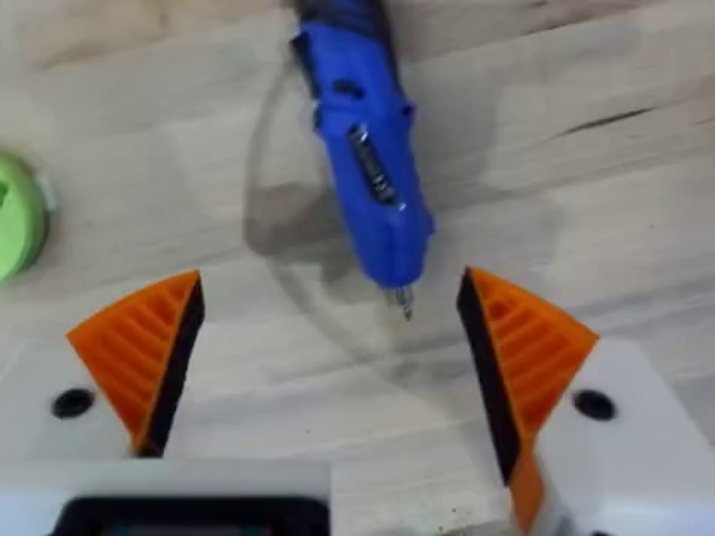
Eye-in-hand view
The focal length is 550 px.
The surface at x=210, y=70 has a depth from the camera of 32 cm.
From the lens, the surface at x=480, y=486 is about 40 cm away.
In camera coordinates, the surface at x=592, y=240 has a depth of 35 cm.
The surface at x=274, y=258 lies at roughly 35 cm from the camera.
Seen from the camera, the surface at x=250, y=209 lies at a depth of 34 cm.
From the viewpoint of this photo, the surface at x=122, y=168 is 33 cm away.
